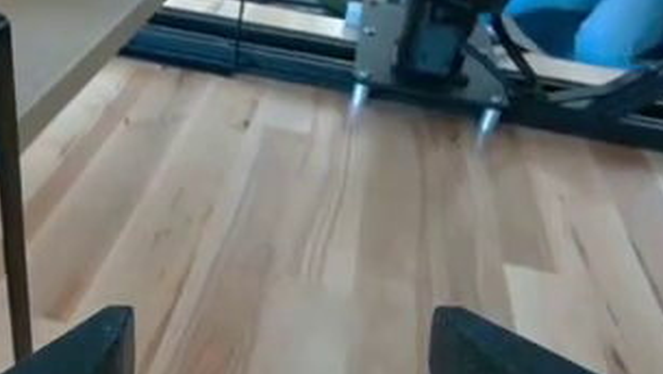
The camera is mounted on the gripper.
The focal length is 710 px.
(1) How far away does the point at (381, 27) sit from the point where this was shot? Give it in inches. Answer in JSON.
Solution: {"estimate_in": 25.8}
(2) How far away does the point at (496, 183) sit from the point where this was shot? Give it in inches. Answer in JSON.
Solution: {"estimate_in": 20.7}
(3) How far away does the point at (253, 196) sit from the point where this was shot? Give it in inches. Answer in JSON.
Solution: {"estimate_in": 17.8}
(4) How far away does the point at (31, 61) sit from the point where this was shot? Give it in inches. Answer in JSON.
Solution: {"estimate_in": 8.9}
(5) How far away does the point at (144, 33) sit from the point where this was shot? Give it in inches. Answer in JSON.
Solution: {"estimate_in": 23.8}
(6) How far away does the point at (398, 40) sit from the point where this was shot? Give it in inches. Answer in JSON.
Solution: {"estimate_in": 23.8}
